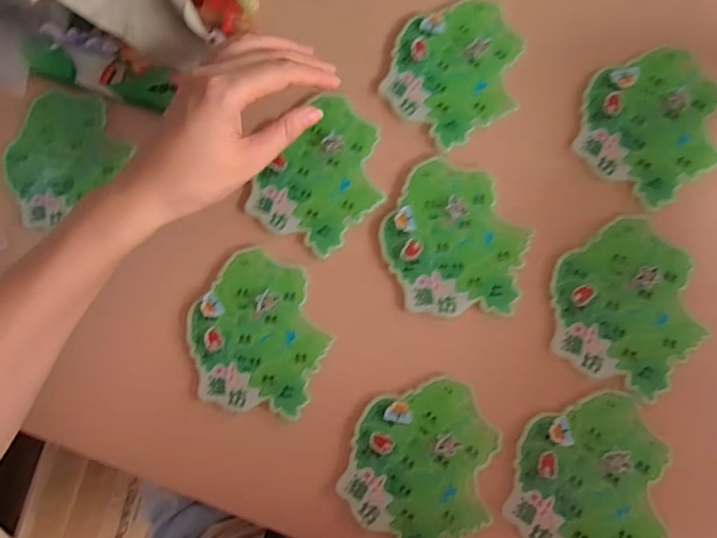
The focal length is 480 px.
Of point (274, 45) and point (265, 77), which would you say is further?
point (274, 45)

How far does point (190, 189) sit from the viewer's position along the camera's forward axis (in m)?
0.287

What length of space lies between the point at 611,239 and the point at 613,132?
3.01 inches

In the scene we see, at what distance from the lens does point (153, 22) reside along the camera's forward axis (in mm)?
343

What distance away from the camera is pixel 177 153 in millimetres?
275

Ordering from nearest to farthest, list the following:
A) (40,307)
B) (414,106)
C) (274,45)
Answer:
(40,307) → (274,45) → (414,106)

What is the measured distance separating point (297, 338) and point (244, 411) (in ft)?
0.196

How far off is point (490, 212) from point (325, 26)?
0.188 metres

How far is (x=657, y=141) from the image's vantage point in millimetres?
315

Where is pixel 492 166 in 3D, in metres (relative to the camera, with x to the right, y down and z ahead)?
(0.095, -0.072, 0.331)

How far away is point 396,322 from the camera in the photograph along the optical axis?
1.069ft

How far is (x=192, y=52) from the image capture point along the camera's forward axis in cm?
35.4

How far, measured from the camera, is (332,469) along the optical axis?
31.8 cm

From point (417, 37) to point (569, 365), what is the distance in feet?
0.847

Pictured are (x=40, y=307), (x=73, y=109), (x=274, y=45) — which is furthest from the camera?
(x=73, y=109)

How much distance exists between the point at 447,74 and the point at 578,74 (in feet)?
0.306

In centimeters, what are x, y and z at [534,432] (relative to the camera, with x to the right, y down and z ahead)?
(11.4, 10.6, 30.1)

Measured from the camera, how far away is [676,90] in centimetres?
31.5

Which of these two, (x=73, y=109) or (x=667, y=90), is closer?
(x=667, y=90)

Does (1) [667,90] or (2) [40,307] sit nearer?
(2) [40,307]

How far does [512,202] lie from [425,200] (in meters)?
0.061

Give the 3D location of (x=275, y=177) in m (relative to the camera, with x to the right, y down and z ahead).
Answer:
(-0.059, -0.066, 0.354)

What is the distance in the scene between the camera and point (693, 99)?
1.030ft
